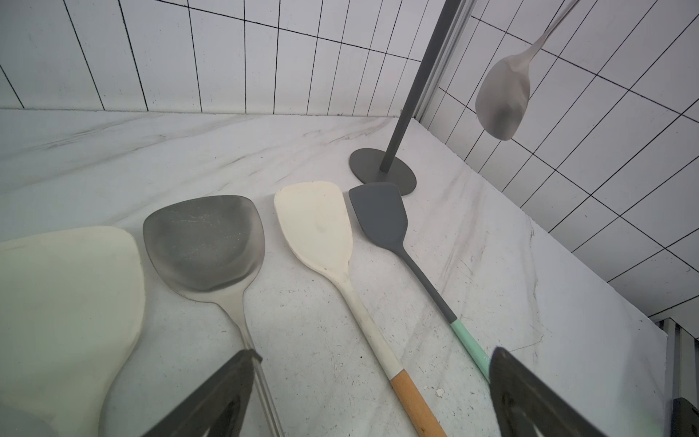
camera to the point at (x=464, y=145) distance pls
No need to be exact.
708 millimeters
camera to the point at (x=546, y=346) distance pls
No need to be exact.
323 millimeters
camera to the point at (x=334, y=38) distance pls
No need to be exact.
509 millimeters
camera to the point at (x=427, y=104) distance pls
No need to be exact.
774 millimeters
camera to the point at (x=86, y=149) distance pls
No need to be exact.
292 millimeters
